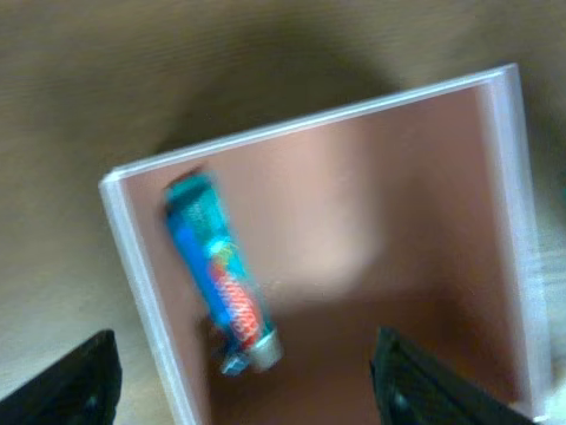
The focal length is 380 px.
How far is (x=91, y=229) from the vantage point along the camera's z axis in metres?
0.262

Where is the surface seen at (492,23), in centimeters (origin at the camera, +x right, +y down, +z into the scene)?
(14.3, -13.0, 27.4)

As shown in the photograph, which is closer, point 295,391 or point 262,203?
point 262,203

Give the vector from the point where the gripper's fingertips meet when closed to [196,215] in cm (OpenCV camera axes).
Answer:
(-5.0, -3.2, 16.1)

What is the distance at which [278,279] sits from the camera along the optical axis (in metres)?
0.286

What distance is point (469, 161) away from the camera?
8.93 inches

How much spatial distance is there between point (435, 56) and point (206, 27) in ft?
0.516

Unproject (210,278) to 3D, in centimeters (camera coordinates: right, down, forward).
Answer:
(-5.0, 4.5, 26.1)

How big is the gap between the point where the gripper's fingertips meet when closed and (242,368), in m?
0.213

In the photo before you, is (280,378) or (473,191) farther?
(280,378)

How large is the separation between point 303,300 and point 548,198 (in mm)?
200

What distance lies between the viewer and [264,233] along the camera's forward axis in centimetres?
27.8

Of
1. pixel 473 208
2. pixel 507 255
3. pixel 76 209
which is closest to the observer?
pixel 507 255

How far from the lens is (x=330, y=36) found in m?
0.260

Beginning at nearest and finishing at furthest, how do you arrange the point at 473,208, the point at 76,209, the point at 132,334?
the point at 473,208
the point at 76,209
the point at 132,334

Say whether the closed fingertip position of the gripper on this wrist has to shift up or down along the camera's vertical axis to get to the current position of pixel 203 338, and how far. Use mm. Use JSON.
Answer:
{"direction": "down", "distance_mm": 60}

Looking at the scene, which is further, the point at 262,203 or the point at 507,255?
the point at 262,203

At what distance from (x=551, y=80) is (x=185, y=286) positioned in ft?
0.979

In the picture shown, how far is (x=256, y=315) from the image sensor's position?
0.898 feet

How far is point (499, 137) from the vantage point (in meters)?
0.199

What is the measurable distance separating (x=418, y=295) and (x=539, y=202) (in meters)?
0.114

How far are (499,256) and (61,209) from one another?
27.7cm

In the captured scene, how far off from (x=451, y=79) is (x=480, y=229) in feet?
0.366

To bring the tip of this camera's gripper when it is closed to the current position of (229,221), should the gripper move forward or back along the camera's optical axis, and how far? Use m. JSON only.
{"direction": "forward", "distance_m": 0.177}

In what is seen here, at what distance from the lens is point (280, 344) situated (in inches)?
11.61

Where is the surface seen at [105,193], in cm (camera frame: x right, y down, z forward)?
(-12.4, -1.4, 25.8)

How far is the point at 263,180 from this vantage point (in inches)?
10.62
